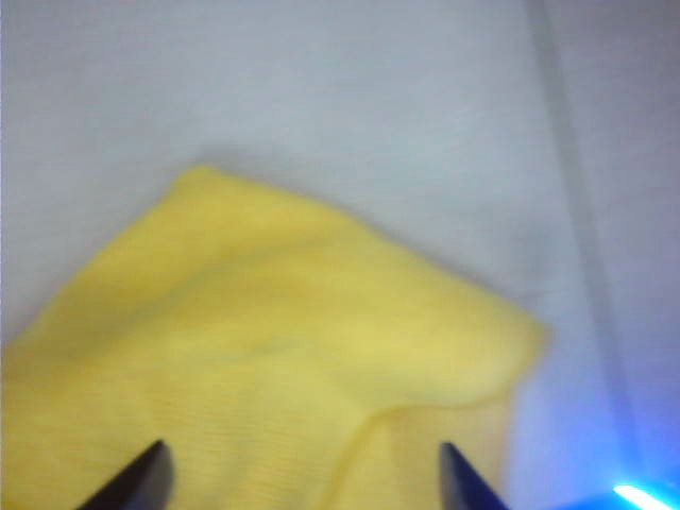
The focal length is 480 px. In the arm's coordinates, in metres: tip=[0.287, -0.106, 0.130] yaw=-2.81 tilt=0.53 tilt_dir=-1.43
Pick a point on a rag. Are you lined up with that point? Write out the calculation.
Rag: at (298, 329)
Spot straight below the gripper: (298, 352)
Gap right in the image ≈ -0.001 m
Gap up in the image ≈ 0.009 m
Image right, in the arm's axes = (cos(yaw), sin(yaw)) = (cos(-2.81), sin(-2.81)) = (-0.946, -0.326)
Image up, in the arm's axes = (-sin(yaw), cos(yaw)) = (0.326, -0.946)
Move = gap right · image right + gap up · image up = -0.001 · (-0.946, -0.326) + 0.009 · (0.326, -0.946) = (0.004, -0.008) m
Target = tip + move = (0.287, -0.106) + (0.004, -0.008) = (0.291, -0.114) m
Distance to move = √(0.004² + (-0.008)²) = 0.009 m
Lined up (within 0.02 m)? 0.009 < 0.02, so yes
